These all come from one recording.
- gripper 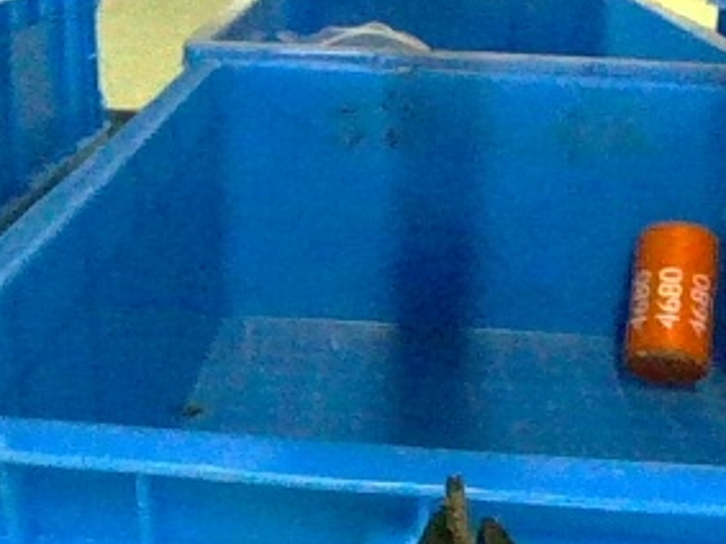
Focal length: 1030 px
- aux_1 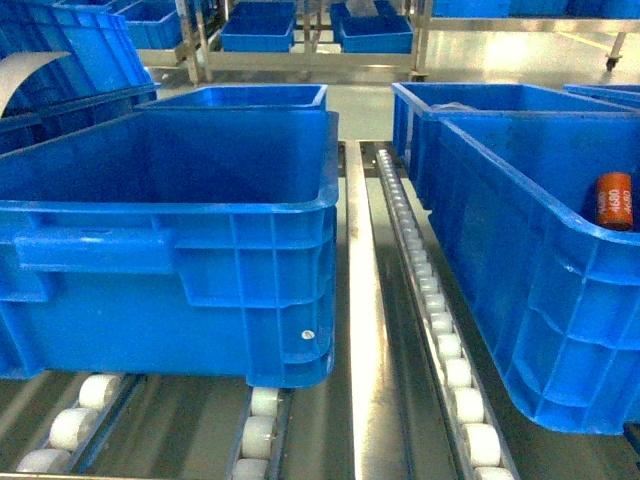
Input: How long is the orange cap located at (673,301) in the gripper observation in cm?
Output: Somewhere around 9.2 cm.
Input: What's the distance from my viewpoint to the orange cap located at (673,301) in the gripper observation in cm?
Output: Close to 55.4 cm.
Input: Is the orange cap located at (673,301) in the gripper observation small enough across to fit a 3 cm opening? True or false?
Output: false
